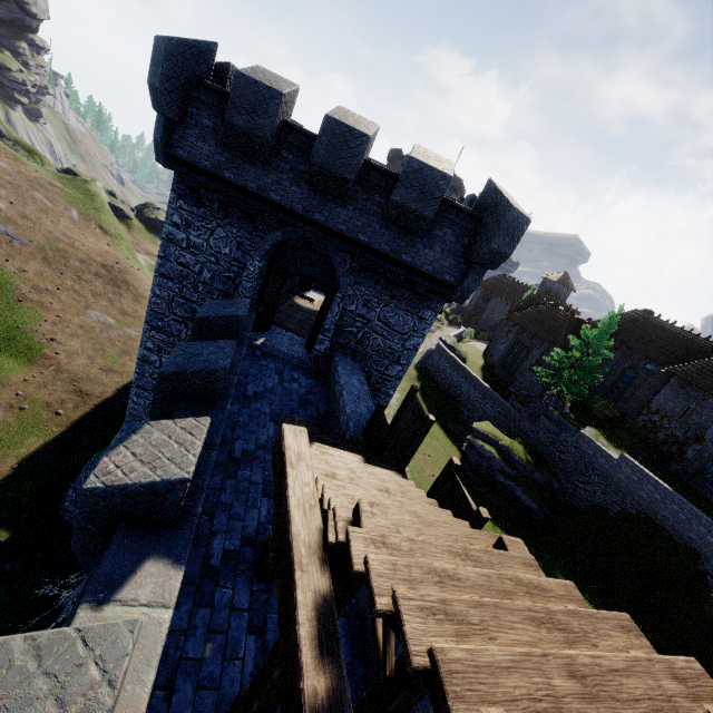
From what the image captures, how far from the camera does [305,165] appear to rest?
10523mm

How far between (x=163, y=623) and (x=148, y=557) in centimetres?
84

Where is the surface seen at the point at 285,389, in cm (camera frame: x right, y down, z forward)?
(-225, 104, 1132)

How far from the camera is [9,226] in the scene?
28.2 metres

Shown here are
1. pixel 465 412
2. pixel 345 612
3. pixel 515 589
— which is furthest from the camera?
pixel 465 412

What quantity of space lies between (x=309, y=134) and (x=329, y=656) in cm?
1156

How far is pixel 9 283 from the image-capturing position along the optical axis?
24.7 meters

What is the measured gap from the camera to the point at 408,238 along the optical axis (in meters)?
11.0

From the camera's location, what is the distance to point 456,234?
1085cm

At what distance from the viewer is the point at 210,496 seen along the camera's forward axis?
22.9ft

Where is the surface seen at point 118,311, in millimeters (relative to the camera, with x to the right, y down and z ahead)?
(-19244, -3651, 28844)

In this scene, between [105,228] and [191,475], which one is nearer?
[191,475]

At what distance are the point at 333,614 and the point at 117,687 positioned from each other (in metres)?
2.04

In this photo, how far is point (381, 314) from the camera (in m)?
12.5

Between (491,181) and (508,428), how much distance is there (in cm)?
2634

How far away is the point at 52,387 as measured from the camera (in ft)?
65.8

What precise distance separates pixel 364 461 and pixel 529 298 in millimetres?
42608

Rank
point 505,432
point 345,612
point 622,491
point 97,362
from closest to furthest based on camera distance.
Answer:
point 345,612 → point 97,362 → point 622,491 → point 505,432

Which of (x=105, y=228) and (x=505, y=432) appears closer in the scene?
(x=505, y=432)

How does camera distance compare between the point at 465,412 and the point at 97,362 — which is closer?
the point at 97,362

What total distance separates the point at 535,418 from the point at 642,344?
11.4 metres

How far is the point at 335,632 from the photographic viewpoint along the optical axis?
2266mm

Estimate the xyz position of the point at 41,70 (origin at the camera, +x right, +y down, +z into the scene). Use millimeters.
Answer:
(-67480, -61269, 76438)
